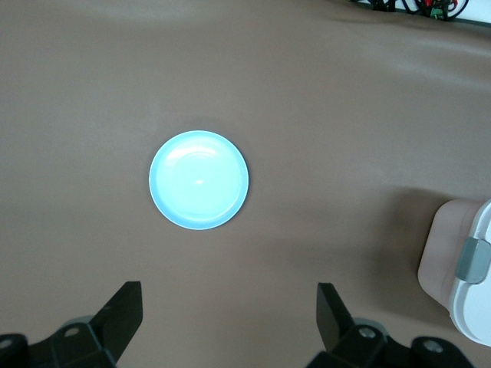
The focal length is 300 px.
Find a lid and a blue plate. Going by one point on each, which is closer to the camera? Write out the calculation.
Lid: at (471, 293), depth ≈ 43.4 cm
Blue plate: at (198, 179), depth ≈ 56.7 cm
Depths: 43.4 < 56.7
Closer: lid
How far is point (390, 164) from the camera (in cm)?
57.9
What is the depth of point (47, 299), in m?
0.58
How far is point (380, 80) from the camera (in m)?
0.57
